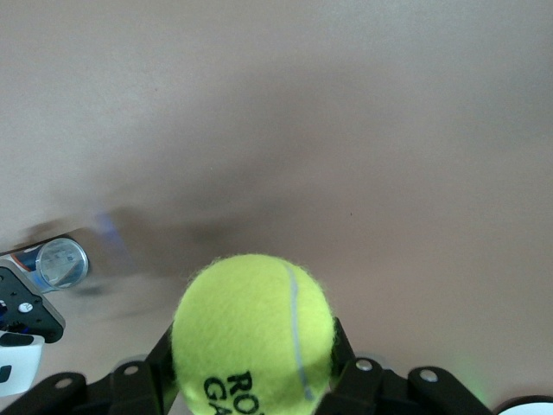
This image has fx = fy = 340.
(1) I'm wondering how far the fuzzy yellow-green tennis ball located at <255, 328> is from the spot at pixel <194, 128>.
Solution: 323 mm
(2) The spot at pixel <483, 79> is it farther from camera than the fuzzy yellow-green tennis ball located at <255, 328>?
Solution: Yes
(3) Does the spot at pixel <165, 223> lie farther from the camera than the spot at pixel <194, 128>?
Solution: Yes
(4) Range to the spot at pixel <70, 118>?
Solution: 402 mm
